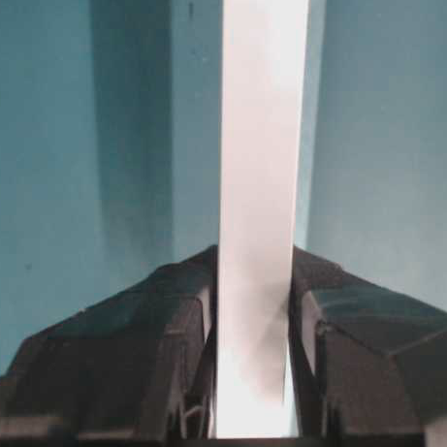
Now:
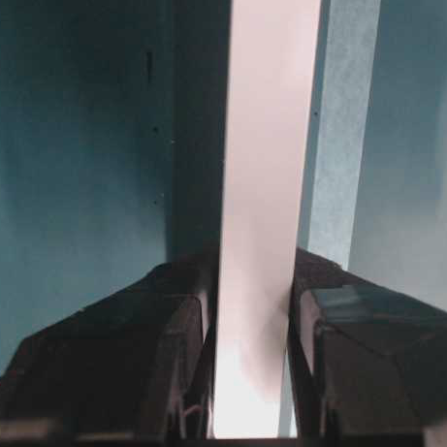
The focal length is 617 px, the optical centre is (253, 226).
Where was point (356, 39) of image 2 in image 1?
[320, 13]
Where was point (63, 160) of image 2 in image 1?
[145, 88]
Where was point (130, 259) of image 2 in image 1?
[183, 153]
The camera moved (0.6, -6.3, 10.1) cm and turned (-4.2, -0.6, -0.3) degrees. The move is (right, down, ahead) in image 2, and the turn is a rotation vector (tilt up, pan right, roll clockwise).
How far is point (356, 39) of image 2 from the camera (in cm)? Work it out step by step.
Match in image 1: (320, 13)
Lens distortion: small
With the camera's turn undone = (320, 13) rotated by (4.2, 0.6, 0.3) degrees = (330, -39)
Disparity in y = -39 - 39 = -78 px
Pixels from centre = -39 - 226 = -265 px
Depth = (focal length × move down - pixels from centre × move ahead) / disparity = (617 × (-6.3) - (-265) × 10.1) / (-78) = (-3887.1 - (-2676.5)) / (-78) = -1210.6 / (-78) = 15.5 cm
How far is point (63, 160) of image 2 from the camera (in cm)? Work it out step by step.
Match in image 1: (145, 88)
Lens distortion: small
With the camera's turn undone = (145, 88) rotated by (4.2, 0.6, 0.3) degrees = (150, 39)
Disparity in y = 39 - 160 = -121 px
Pixels from centre = 39 - 226 = -187 px
Depth = (focal length × move down - pixels from centre × move ahead) / disparity = (617 × (-6.3) - (-187) × 10.1) / (-121) = (-3887.1 - (-1888.7)) / (-121) = -1998.4 / (-121) = 16.5 cm
